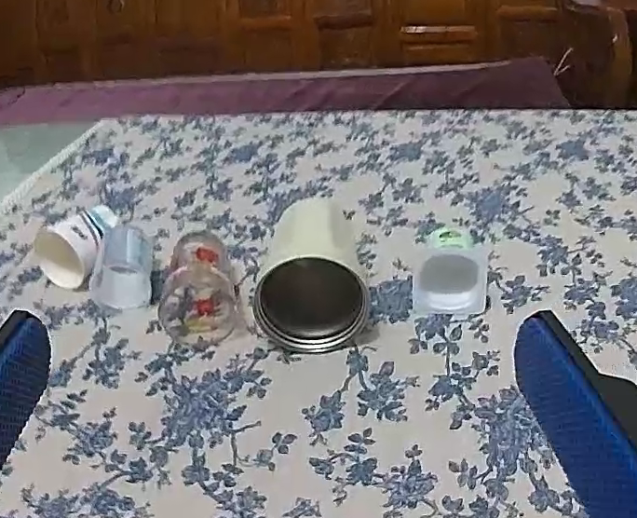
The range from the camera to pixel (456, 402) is 0.409 meters.
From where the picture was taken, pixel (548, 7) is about 1.297 meters away.
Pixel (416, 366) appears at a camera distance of 0.443 meters.
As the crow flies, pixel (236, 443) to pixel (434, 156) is 0.484 meters.
